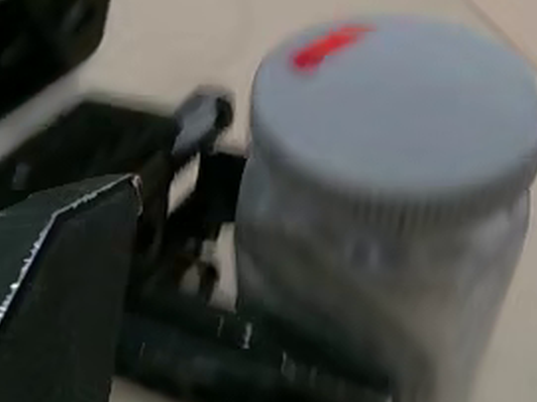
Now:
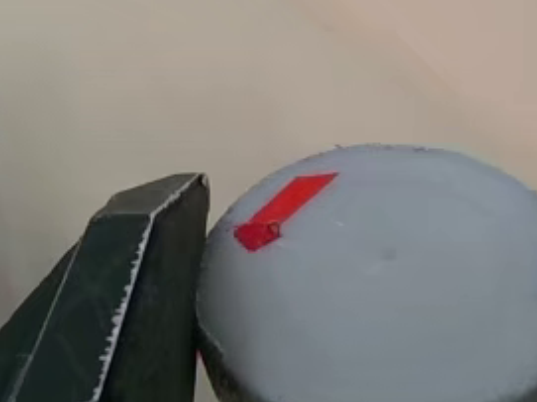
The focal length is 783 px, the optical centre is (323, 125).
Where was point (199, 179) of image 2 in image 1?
on the gripper
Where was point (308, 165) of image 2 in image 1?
moved
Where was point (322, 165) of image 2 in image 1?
moved
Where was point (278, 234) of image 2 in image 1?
moved
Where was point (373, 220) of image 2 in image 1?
moved
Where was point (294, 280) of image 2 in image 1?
moved
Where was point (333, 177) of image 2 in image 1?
moved
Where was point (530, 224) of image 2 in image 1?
moved
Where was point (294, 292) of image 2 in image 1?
moved
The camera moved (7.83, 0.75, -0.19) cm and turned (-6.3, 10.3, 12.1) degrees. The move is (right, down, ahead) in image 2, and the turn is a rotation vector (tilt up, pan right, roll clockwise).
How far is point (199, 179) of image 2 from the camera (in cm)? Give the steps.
Same point in image 1: it moves with the camera, so can't triangulate
Depth by eye ~ 9.5 cm
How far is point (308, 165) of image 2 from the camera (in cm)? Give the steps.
Same point in image 1: it moved, so can't triangulate
Depth by eye ~ 10.3 cm
